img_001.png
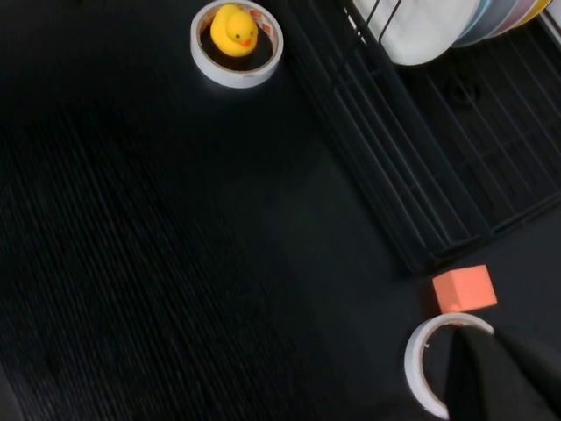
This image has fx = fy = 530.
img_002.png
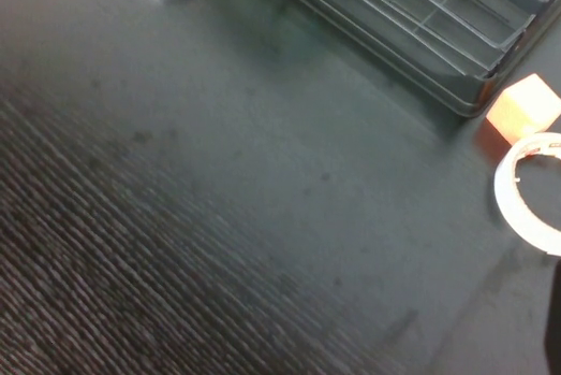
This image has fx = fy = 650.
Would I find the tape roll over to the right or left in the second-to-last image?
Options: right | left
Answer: right
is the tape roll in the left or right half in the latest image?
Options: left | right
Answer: right
